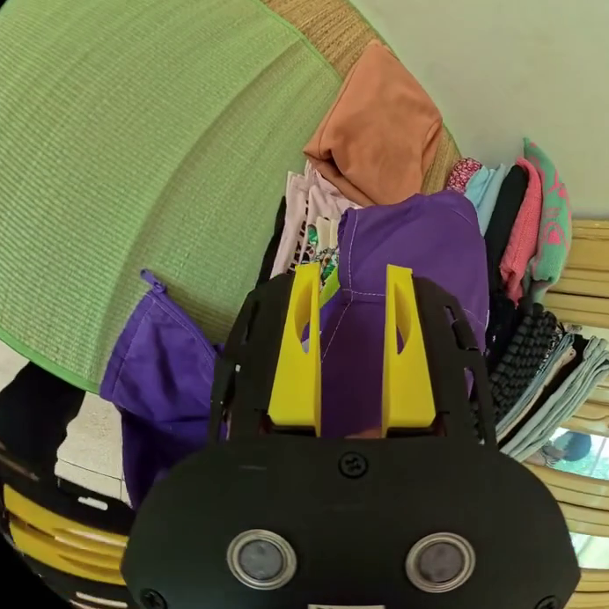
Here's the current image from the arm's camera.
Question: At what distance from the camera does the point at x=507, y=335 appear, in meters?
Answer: 0.443m.

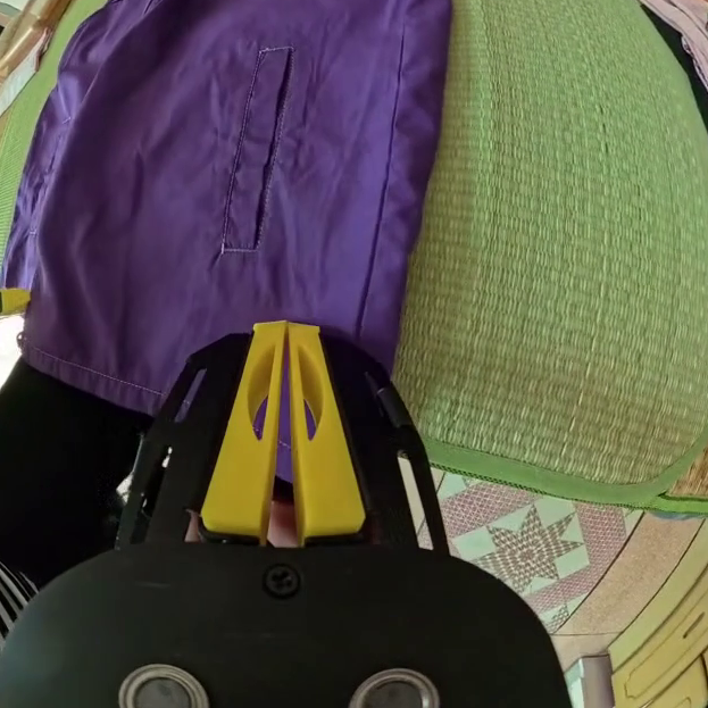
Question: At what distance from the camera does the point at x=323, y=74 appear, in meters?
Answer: 0.163m.

